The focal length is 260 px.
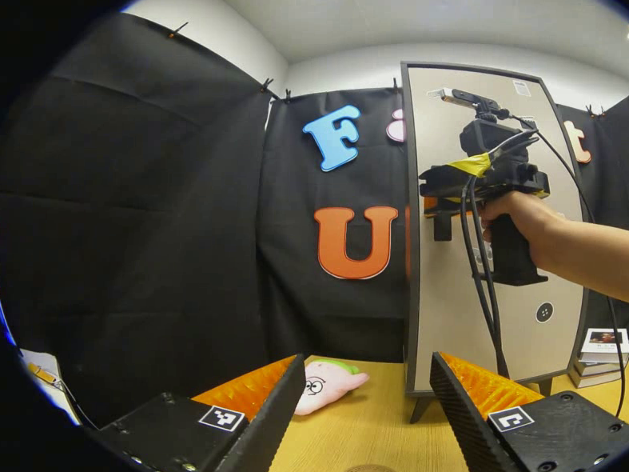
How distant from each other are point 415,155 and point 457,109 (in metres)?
0.166

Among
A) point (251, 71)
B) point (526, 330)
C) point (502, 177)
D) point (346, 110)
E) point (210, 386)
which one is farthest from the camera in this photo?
point (251, 71)

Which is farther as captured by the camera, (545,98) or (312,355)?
(312,355)

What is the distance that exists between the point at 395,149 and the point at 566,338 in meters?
0.909

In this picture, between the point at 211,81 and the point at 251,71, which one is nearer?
the point at 211,81

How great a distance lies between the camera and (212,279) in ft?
2.693

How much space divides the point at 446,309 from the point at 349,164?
0.752 m

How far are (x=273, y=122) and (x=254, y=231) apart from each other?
570mm

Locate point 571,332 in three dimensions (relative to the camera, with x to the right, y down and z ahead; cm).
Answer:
(50.0, 22.6, 27.9)

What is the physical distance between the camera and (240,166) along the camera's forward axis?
0.927m

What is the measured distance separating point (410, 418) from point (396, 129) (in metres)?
1.097

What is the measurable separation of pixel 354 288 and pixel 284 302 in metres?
0.296

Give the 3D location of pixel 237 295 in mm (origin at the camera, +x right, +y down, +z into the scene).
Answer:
(-288, 238, 886)

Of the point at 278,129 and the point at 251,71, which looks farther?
the point at 251,71

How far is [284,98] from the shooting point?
1123 mm

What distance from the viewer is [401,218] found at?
2.769ft

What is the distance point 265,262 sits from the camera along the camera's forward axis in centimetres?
98.6

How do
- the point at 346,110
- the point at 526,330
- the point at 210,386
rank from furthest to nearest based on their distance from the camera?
1. the point at 346,110
2. the point at 210,386
3. the point at 526,330

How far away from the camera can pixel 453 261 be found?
1.277ft

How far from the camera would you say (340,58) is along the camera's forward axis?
147.1 cm

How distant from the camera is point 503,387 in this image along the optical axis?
0.074 m

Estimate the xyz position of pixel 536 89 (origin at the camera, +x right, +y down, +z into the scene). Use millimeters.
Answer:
(503, -433, 345)

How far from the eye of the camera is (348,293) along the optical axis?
0.864m
